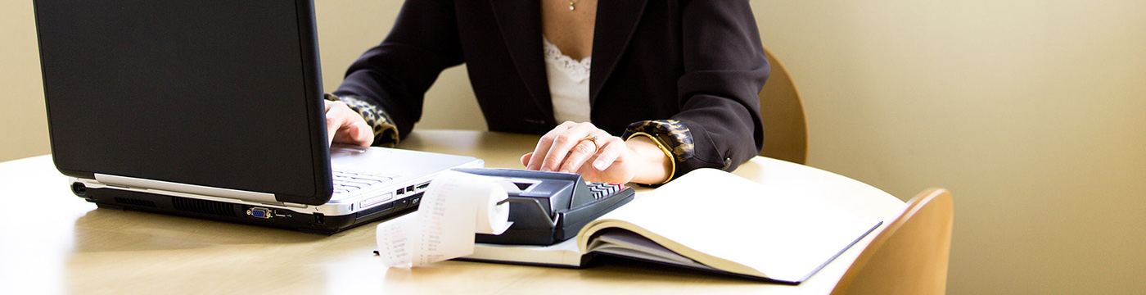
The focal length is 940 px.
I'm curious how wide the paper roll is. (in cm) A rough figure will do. Roughly 7 cm.
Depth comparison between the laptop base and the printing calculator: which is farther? The laptop base.
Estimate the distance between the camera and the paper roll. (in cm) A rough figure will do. Roughly 82 cm.
